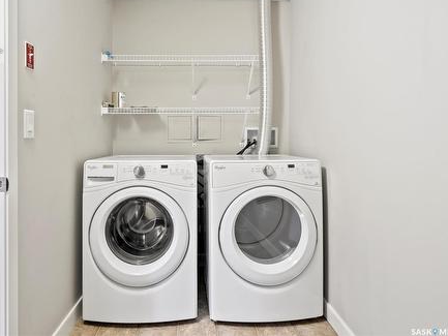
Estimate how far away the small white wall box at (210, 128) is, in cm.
270.1
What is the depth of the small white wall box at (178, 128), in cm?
269.3
